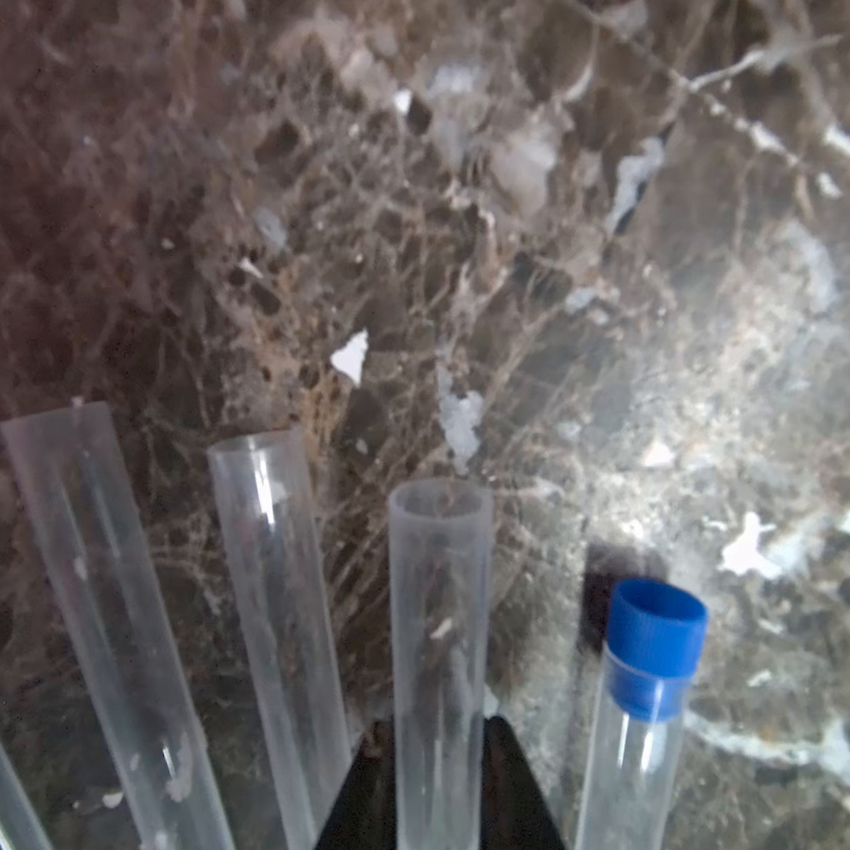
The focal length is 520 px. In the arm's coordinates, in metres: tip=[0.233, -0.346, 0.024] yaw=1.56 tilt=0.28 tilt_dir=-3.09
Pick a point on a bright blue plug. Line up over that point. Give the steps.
Bright blue plug: at (656, 638)
Spot straight below the gripper: (433, 741)
Offset right in the picture ≈ 0.037 m
Offset up in the picture ≈ 0.023 m
Picture right, in the arm's axes = (cos(yaw), sin(yaw)) = (cos(1.56), sin(1.56)) = (0.011, 1.000)
Picture up, in the arm's axes = (-sin(yaw), cos(yaw)) = (-1.000, 0.011)
Move = offset right · picture right + offset up · picture up = 0.037 · (0.011, 1.000) + 0.023 · (-1.000, 0.011) = (-0.023, 0.037) m
New position = tip + move = (0.233, -0.346) + (-0.023, 0.037) = (0.210, -0.309) m
Distance to move = √((-0.023)² + 0.037²) = 0.044 m
Already lined up (within 0.02 m)? 0.044 ≥ 0.02, so no
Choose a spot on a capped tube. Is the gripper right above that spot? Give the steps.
Capped tube: at (625, 798)
Spot straight below the gripper: (433, 741)
Offset right in the picture ≈ 0.039 m
Offset up in the picture ≈ -0.019 m
Picture right, in the arm's axes = (cos(yaw), sin(yaw)) = (cos(1.56), sin(1.56)) = (0.011, 1.000)
Picture up, in the arm's axes = (-sin(yaw), cos(yaw)) = (-1.000, 0.011)
Move = offset right · picture right + offset up · picture up = 0.039 · (0.011, 1.000) + (-0.019) · (-1.000, 0.011) = (0.019, 0.039) m
New position = tip + move = (0.233, -0.346) + (0.019, 0.039) = (0.252, -0.307) m
Distance to move = √(0.019² + 0.039²) = 0.043 m
Lined up (within 0.02 m)? 0.043 ≥ 0.02, so no
